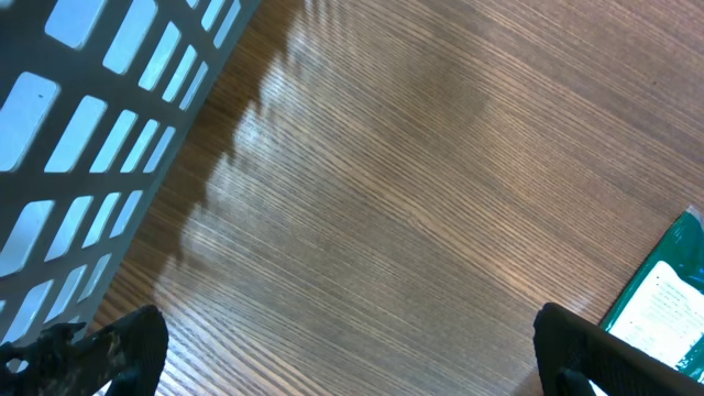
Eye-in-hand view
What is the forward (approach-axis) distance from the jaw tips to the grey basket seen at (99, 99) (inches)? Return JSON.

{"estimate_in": 2.6}

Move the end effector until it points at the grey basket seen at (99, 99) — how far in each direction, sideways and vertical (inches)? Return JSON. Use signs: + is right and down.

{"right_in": -3.8, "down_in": -1.8}

